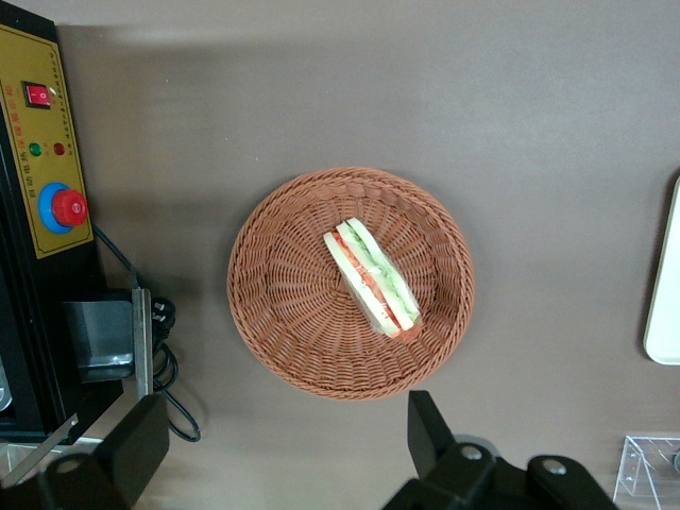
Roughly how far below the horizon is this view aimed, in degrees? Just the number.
74
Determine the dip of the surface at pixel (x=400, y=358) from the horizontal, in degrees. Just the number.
49
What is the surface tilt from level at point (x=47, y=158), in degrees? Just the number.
89
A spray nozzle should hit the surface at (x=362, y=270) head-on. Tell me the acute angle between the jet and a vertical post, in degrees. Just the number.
45
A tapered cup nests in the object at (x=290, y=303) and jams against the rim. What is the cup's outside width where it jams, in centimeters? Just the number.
27.4
